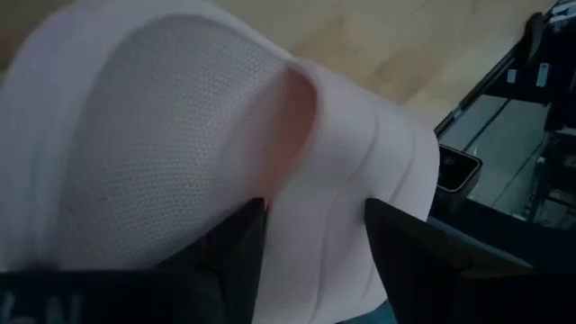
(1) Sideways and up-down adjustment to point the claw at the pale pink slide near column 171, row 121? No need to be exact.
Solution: Go 5 centimeters left and 4 centimeters up.
